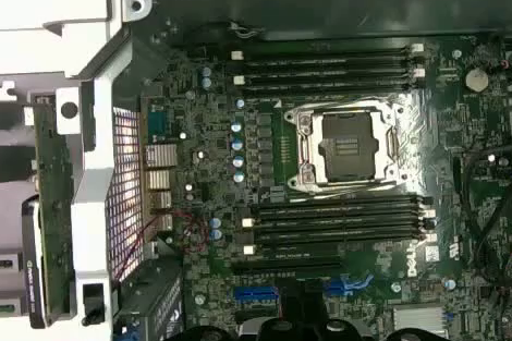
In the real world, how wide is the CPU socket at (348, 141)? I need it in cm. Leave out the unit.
8.3
